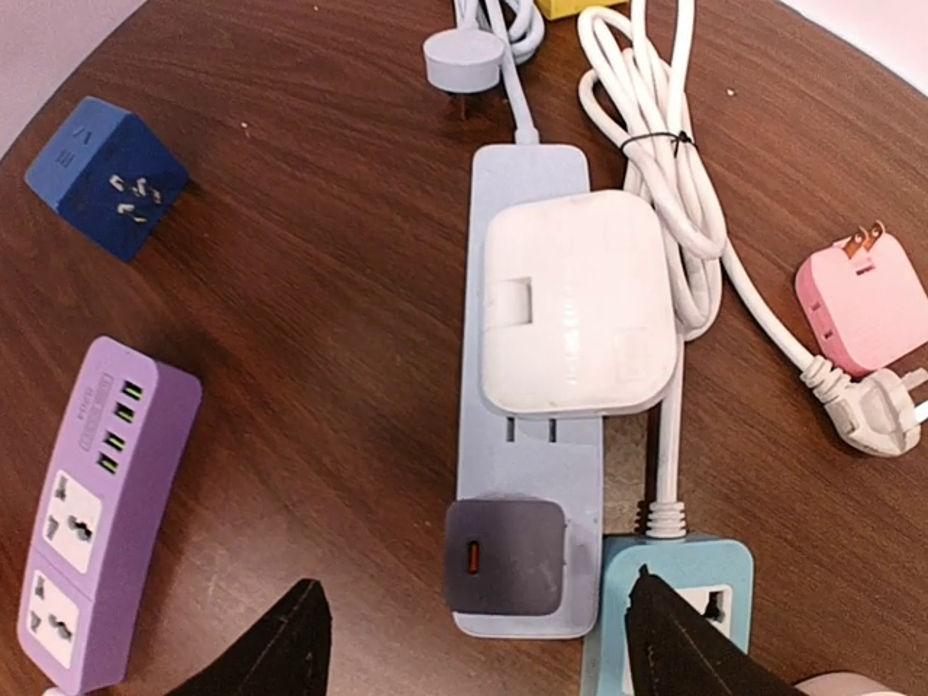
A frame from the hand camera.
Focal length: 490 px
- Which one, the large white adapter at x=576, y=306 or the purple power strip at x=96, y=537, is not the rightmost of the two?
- The purple power strip
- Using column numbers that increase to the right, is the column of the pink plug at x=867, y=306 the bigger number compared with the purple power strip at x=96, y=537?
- Yes
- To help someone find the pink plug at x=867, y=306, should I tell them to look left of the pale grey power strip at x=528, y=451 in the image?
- No
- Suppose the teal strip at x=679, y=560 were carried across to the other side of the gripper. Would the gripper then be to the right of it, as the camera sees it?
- Yes
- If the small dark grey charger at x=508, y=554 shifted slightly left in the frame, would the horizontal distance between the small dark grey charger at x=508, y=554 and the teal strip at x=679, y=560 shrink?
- No
